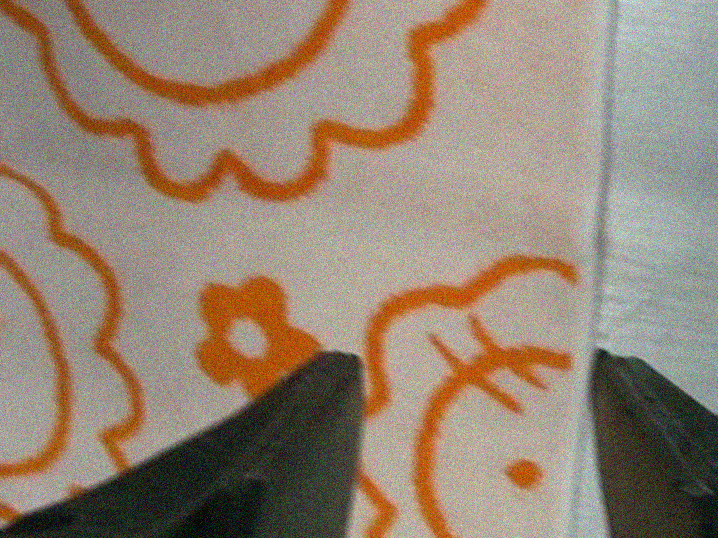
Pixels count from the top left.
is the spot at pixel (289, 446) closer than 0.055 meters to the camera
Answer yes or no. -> No
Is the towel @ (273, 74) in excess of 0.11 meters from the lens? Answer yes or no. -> Yes
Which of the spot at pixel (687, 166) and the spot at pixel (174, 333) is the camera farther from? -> spot at pixel (174, 333)
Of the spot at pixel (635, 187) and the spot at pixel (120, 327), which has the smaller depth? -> spot at pixel (635, 187)
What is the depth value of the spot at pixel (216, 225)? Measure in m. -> 0.284
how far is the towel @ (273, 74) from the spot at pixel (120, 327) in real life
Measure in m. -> 0.117
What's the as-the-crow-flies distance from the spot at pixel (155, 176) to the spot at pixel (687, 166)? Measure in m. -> 0.174
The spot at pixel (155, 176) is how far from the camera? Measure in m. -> 0.289
